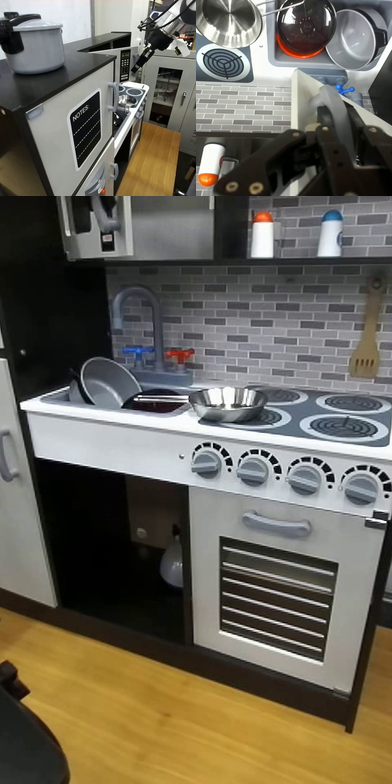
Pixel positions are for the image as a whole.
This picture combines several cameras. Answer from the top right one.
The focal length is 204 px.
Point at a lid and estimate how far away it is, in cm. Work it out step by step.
Position in the image: (307, 26)
Opposite edges: (282, 40), (334, 10)
Apparent size = sqrt((334 - 282)^2 + (40 - 10)^2) = 60 px
True size: about 11.9 cm
Depth = focal length * true size / apparent size = 204 * 11.9 / 60 = 40.5 cm
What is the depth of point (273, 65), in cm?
47.3
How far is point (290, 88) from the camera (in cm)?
53.5
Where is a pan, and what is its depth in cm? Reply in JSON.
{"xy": [227, 21], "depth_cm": 37.9}
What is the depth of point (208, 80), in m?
0.51
